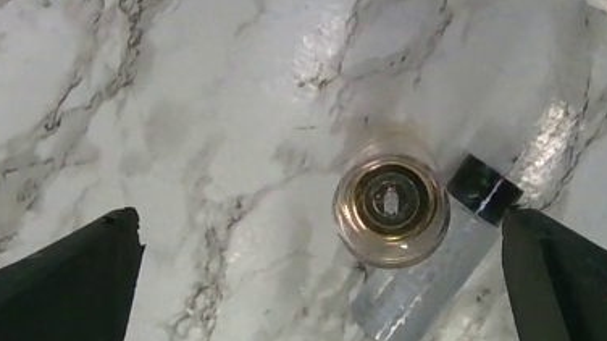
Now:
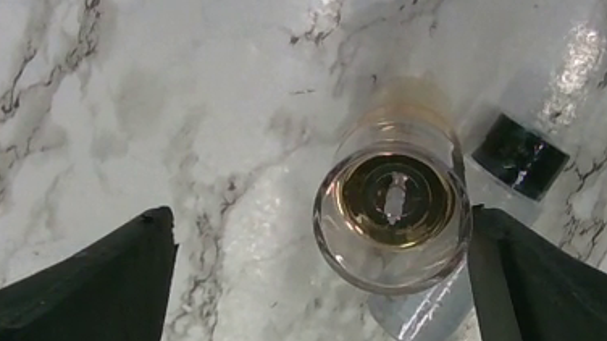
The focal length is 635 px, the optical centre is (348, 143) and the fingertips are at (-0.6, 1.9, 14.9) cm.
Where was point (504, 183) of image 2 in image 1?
[469, 209]
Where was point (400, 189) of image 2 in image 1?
[395, 195]
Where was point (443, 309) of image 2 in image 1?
[414, 316]
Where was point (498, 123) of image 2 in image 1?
[466, 161]
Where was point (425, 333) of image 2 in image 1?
[398, 336]
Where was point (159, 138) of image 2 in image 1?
[179, 159]
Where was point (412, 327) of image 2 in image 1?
[387, 329]
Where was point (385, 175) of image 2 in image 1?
[384, 182]
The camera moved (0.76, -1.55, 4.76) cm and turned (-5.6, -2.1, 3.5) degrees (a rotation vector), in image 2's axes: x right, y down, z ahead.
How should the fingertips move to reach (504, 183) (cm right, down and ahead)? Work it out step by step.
Match in image 1: (469, 209)
Lens distortion: small
Corrected for the turn = (469, 209) rotated by (5.6, 2.1, -3.5) degrees = (495, 139)
Disparity in y = 139 - 183 = -44 px
Pixels from centre = 139 - 143 = -4 px
Depth = (focal length × move down - pixels from centre × move ahead) / disparity = (635 × (-1.55) - (-4) × 4.76) / (-44) = (-984.25 - (-19.04)) / (-44) = -965.21 / (-44) = 21.9 cm
Right of the camera = (x - centre x) × depth / focal length = (504 - 348) × 21.9 / 635 = 5.4 cm
Down from the camera = (y - centre y) × depth / focal length = (183 - 143) × 21.9 / 635 = 1.4 cm
From the fingertips = (right, down, depth) - fingertips = (5.4, 1.4, 21.9) - (-0.6, 1.9, 14.9) = (6.0, -0.5, 7.0) cm
Between the fingers? no
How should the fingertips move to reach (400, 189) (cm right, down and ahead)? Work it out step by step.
Match in image 1: (395, 195)
Lens distortion: small
Corrected for the turn = (395, 195) rotated by (5.6, 2.1, -3.5) degrees = (420, 129)
Disparity in y = 129 - 189 = -60 px
Pixels from centre = 129 - 143 = -14 px
Depth = (focal length × move down - pixels from centre × move ahead) / disparity = (635 × (-1.55) - (-14) × 4.76) / (-60) = (-984.25 - (-66.64)) / (-60) = -917.61 / (-60) = 15.3 cm
Right of the camera = (x - centre x) × depth / focal length = (400 - 348) × 15.3 / 635 = 1.3 cm
Down from the camera = (y - centre y) × depth / focal length = (189 - 143) × 15.3 / 635 = 1.1 cm
From the fingertips = (right, down, depth) - fingertips = (1.3, 1.1, 15.3) - (-0.6, 1.9, 14.9) = (1.9, -0.8, 0.4) cm
Between the fingers? maybe
